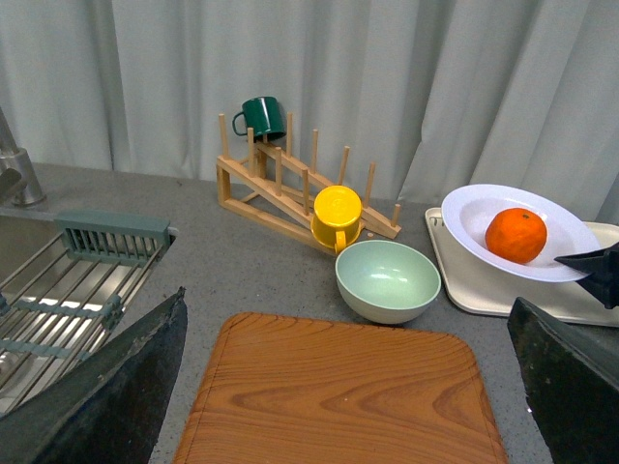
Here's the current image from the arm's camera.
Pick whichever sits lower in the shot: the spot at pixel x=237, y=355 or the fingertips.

In the shot, the spot at pixel x=237, y=355 appears lower than the fingertips.

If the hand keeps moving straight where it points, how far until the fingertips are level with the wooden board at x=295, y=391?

Roughly 0.193 meters ahead of the tips.

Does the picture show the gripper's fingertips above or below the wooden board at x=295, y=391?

The gripper's fingertips appear above the wooden board at x=295, y=391 in the picture.

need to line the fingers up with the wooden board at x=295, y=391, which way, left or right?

The answer is left.

